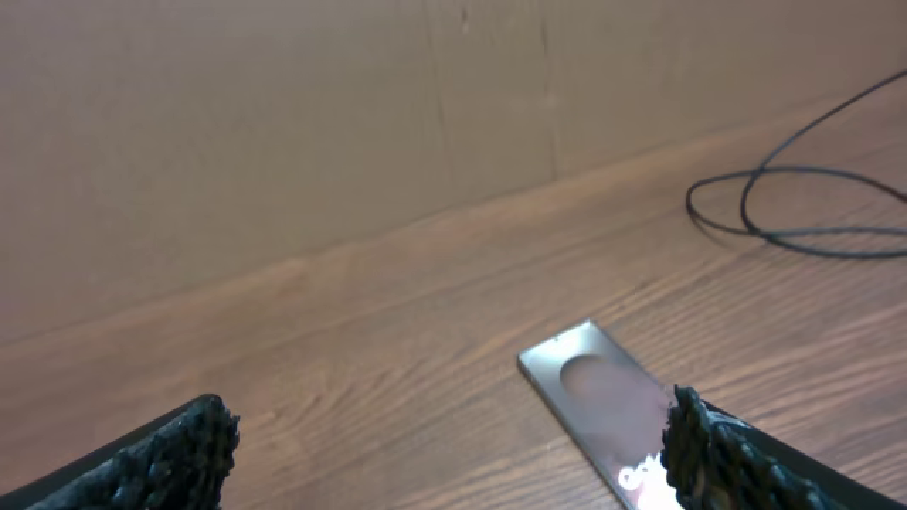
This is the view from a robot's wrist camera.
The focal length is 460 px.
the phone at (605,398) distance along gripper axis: 188mm.
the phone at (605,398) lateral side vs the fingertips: Right.
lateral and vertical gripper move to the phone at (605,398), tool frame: 112mm to the right; 172mm down.
